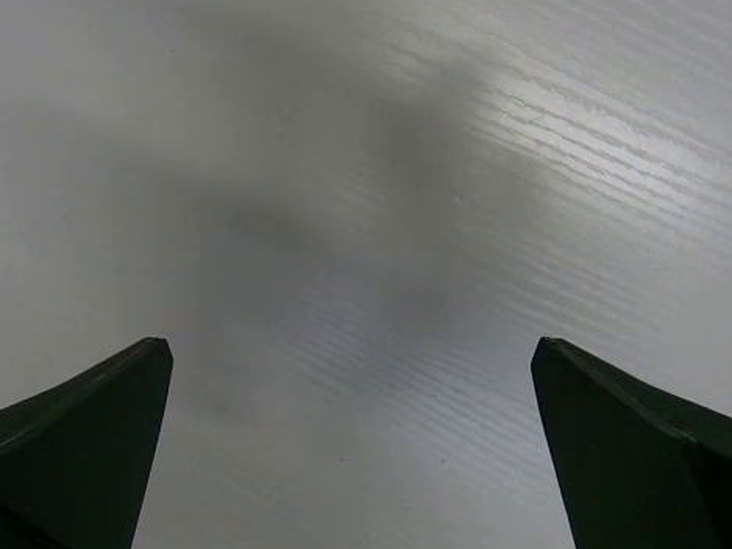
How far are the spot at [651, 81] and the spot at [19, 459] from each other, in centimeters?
19 centimeters
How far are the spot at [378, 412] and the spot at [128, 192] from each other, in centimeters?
12 centimeters
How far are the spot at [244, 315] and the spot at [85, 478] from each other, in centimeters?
12 centimeters
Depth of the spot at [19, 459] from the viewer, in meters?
0.08 meters
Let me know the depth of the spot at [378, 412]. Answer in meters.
0.22 meters
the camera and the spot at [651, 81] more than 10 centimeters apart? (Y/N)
Y
